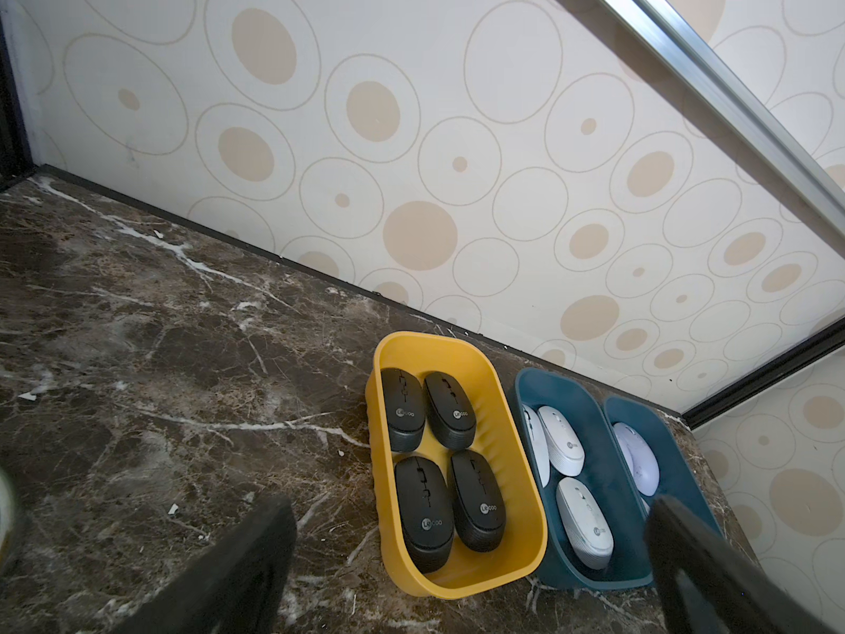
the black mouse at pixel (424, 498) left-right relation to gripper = left
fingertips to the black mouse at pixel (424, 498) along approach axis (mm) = 167
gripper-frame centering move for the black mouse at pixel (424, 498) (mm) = left: 41, down: 210
